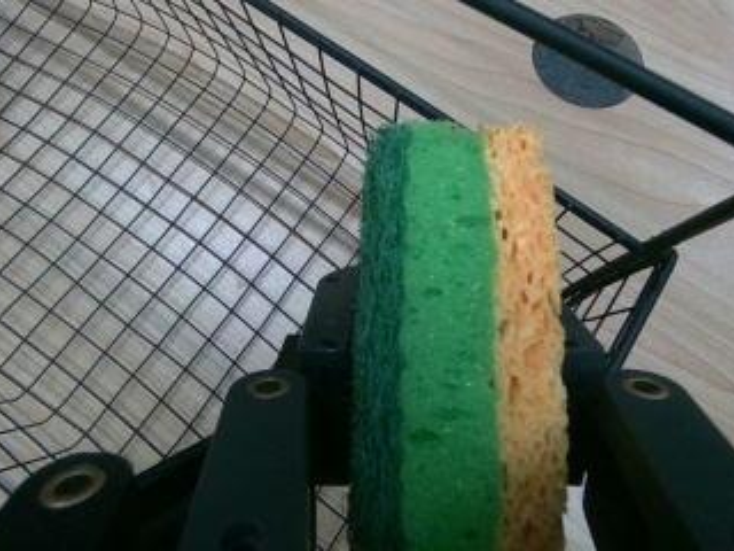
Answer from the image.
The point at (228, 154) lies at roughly 20.0 cm from the camera.
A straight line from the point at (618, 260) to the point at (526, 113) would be 10.5 cm long.
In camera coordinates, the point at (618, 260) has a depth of 12.6 cm.
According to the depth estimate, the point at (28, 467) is 17.2 cm from the camera.
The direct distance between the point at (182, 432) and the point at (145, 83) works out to 14.3 cm.
